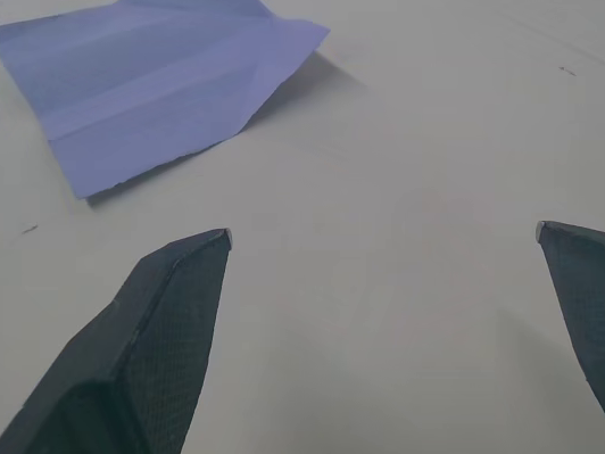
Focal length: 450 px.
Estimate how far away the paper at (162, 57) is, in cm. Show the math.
Real size ≈ 13.1 cm
Opposite edges: (37, 117), (267, 8)
Size in pixels = √((267 − 37)² + (117 − 8)²) = 255 px
Distance from the camera = focal length × real size ÷ size in pixels = 450 × 13.1 ÷ 255 = 23.1 cm
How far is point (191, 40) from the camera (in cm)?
23.9
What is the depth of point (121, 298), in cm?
6.7
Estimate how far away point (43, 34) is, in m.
0.23
